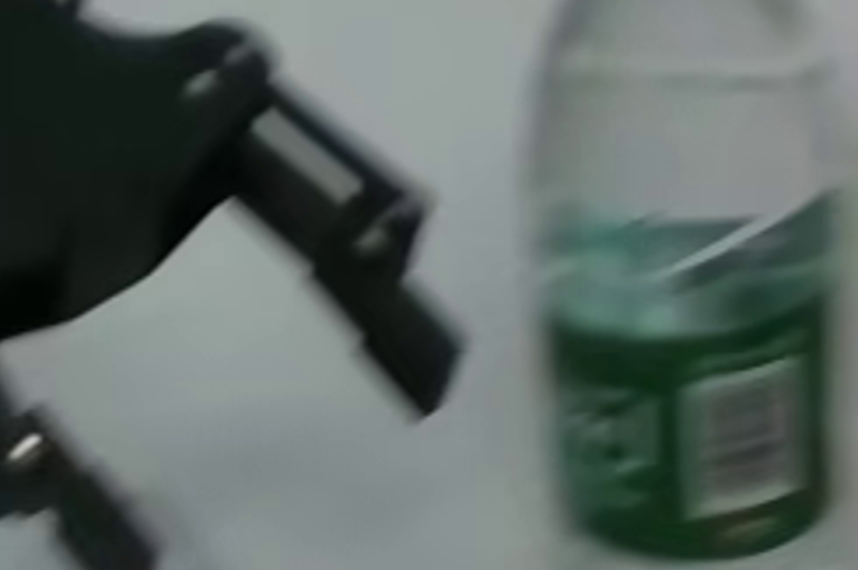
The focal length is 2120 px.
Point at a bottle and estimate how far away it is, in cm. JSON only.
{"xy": [684, 159], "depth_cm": 39.0}
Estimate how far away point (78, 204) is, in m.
0.384
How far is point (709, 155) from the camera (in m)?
0.390
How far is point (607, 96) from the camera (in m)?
0.392
